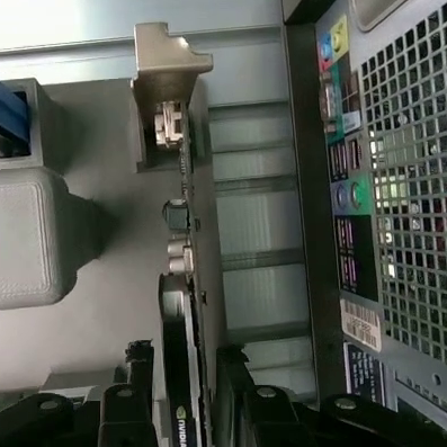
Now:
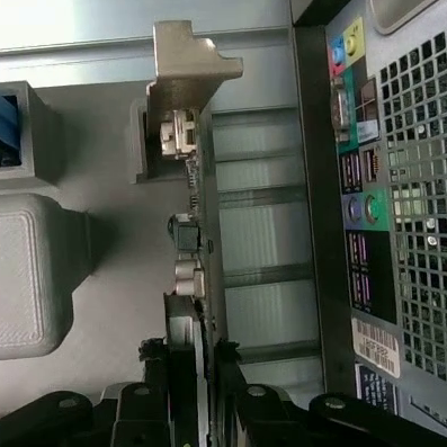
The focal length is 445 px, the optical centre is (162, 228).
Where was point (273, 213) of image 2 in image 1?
[267, 201]
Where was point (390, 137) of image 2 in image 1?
[370, 127]
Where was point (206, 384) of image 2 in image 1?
[196, 351]
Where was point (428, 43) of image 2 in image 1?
[400, 39]
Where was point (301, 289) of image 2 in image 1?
[293, 273]
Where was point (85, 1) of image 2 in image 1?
[90, 3]
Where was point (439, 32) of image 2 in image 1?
[409, 28]
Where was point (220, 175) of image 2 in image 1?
[217, 165]
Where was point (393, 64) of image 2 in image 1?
[372, 59]
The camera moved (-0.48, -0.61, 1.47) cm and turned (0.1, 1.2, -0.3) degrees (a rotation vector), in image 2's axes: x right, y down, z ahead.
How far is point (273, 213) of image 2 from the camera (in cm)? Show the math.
In image 1: (267, 201)
Lens distortion: small
Without the rotation = (267, 201) rotated by (-0.1, -1.2, 0.3) degrees = (257, 202)
Parallax in x = 257 - 273 = -16 px
Pixels from centre = 257 - 162 = 95 px
Depth = (focal length × move right - pixels from centre × move ahead) / parallax = (445 × (-0.48) - 95 × 1.47) / (-16) = (-213.6 - 139.65) / (-16) = -353.25 / (-16) = 22.1 cm
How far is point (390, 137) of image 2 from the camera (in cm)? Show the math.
In image 1: (370, 127)
Lens distortion: small
Without the rotation = (370, 127) rotated by (-0.1, -1.2, 0.3) degrees = (359, 130)
Parallax in x = 359 - 390 = -31 px
Pixels from centre = 359 - 162 = 197 px
Depth = (focal length × move right - pixels from centre × move ahead) / parallax = (445 × (-0.48) - 197 × 1.47) / (-31) = (-213.6 - 289.59) / (-31) = -503.19 / (-31) = 16.2 cm
